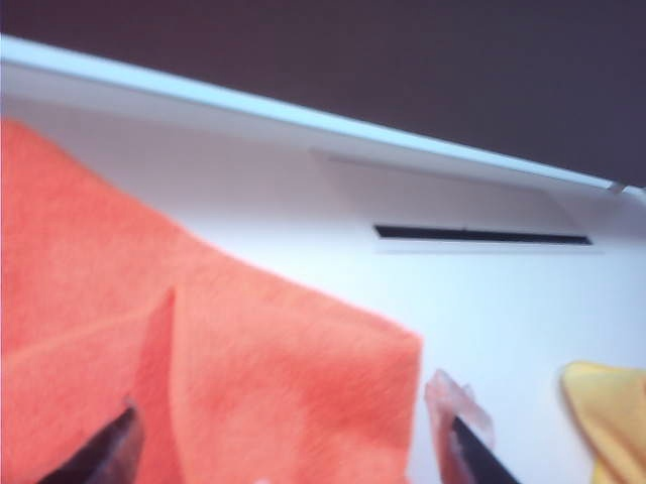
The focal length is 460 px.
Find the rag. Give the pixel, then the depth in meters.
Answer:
(203, 374), 0.179 meters

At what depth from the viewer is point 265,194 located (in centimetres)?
30.9

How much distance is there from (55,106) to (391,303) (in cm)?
23.3

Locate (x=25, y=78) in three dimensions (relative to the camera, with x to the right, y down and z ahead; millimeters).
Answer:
(-182, -98, 273)

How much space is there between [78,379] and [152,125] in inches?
7.54

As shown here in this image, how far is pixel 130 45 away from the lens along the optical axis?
0.286 metres

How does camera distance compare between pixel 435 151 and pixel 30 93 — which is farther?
pixel 435 151

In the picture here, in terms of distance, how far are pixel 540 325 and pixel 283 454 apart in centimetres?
26.4

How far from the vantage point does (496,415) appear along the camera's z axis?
10.48 inches

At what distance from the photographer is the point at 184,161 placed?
0.952 feet

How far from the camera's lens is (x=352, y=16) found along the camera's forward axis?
33.4cm

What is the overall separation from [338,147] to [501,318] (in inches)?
7.82

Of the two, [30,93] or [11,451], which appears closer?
[11,451]

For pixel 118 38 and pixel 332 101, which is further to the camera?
pixel 332 101

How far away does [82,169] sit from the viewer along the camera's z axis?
203mm

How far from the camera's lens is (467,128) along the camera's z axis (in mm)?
499

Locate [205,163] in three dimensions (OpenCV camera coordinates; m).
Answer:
(-0.082, -0.052, 0.300)

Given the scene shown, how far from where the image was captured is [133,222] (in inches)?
8.34
